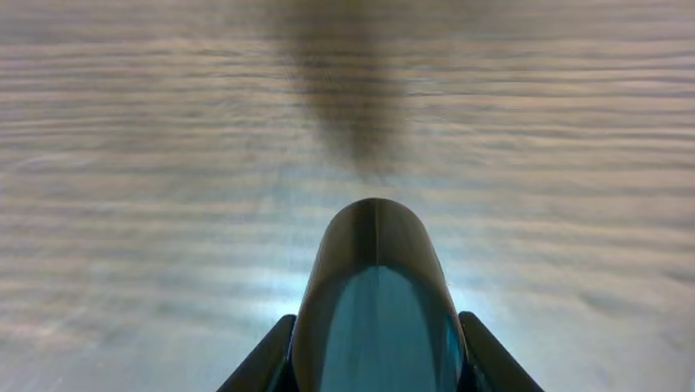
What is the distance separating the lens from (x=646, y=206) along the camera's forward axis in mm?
193

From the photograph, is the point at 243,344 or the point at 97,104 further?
the point at 243,344

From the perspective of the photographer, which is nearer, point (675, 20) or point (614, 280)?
point (675, 20)

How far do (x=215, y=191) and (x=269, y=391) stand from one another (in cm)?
14.3

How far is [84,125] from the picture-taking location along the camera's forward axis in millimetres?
192

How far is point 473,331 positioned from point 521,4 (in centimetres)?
15.6

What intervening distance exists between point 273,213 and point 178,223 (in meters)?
0.05

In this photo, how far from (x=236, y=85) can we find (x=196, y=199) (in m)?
0.06

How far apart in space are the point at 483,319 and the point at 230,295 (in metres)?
0.13

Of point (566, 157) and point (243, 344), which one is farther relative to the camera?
point (243, 344)

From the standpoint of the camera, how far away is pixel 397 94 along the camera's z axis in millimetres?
186

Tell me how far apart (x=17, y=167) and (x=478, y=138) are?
21.5 centimetres

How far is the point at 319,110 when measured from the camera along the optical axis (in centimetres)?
18.8

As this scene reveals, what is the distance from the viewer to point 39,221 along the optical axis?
201 millimetres

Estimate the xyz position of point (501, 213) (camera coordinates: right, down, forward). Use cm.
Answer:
(7.4, 0.8, 19.5)

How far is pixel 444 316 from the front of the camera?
0.239ft

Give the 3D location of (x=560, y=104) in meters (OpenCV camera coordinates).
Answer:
(0.099, -0.042, 0.185)

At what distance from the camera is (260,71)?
0.18m

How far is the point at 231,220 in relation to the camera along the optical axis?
19.8cm

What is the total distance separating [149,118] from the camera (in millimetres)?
190

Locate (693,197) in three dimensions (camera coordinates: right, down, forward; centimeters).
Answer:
(16.9, 0.1, 19.1)
